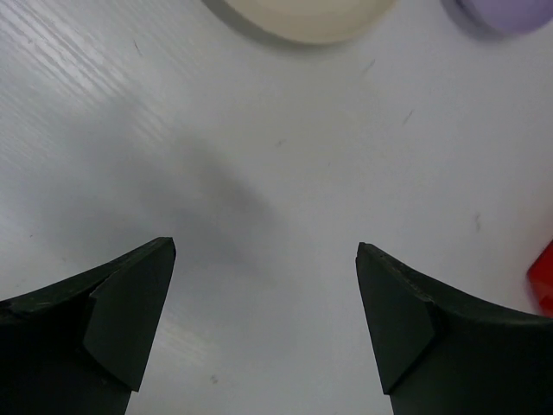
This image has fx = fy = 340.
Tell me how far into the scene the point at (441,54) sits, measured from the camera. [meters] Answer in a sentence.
The depth of the point at (441,54) is 0.315 meters.

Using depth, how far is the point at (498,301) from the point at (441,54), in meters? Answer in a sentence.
The 3D distance between the point at (498,301) and the point at (441,54) comes to 0.343 meters.

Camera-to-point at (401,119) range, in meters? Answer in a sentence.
The distance between the lens and the point at (401,119) is 0.312 meters.

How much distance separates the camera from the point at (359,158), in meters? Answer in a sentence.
The point at (359,158) has a depth from the camera of 0.302 meters.

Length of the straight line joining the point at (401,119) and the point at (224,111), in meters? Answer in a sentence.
The distance separating the point at (401,119) and the point at (224,111) is roughly 0.169 meters.

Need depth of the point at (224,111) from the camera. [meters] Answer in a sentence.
Along the camera's viewing axis, the point at (224,111) is 0.241 meters out.

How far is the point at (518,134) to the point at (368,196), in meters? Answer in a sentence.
The straight-line distance between the point at (518,134) and the point at (368,196) is 0.223 meters.

